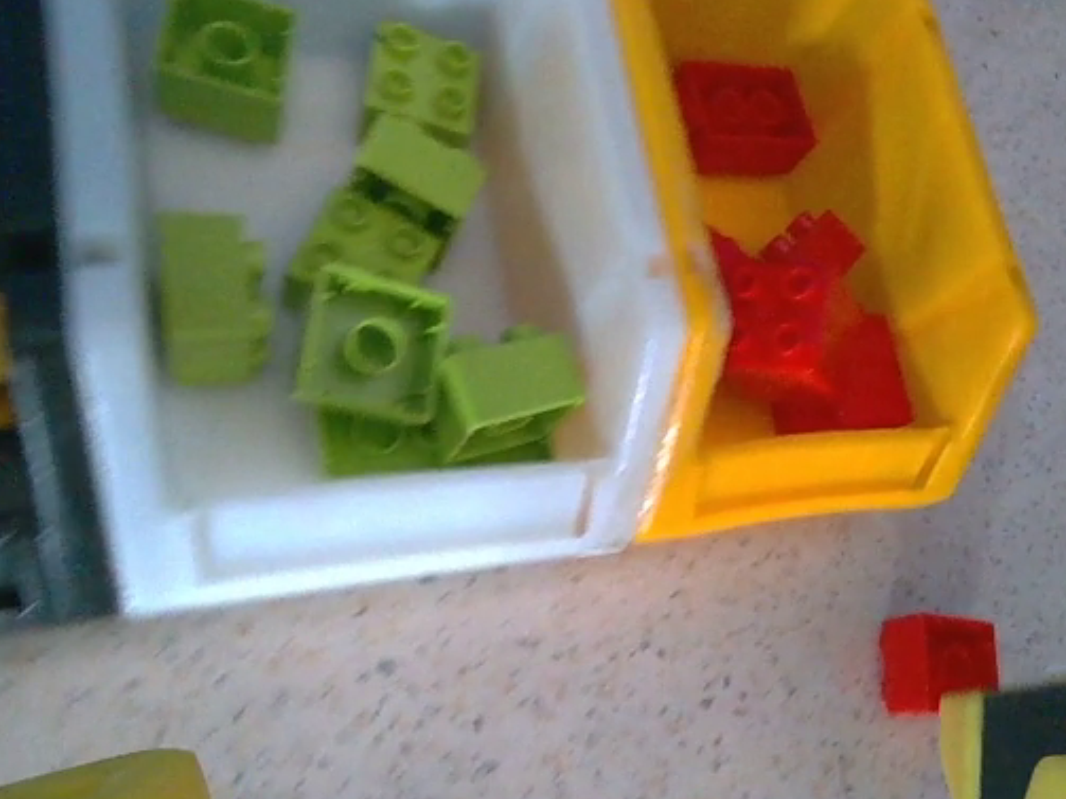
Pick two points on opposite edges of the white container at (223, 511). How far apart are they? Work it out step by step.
True size ~ 12.1 cm
Edge pixels: (66, 305), (660, 224)
Apparent size = sqrt((660 - 66)**2 + (305 - 224)**2) = 599 px
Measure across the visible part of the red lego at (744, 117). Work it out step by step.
True size ~ 3.7 cm
Edge pixels: (744, 66), (744, 174)
Apparent size = 174 - 66 = 108 px
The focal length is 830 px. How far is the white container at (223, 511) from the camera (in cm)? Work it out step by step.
Depth = focal length * true size / apparent size = 830 * 12.1 / 599 = 16.8 cm
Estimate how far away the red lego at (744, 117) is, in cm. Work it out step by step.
Depth = focal length * true size / apparent size = 830 * 3.7 / 108 = 28.4 cm
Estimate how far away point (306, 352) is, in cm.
18.8
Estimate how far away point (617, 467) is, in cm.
20.5
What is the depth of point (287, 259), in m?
0.232
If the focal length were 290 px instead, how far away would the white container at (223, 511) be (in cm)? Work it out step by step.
Depth = focal length * true size / apparent size = 290 * 12.1 / 599 = 5.9 cm
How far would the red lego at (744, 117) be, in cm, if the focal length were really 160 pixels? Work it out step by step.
Depth = focal length * true size / apparent size = 160 * 3.7 / 108 = 5.5 cm
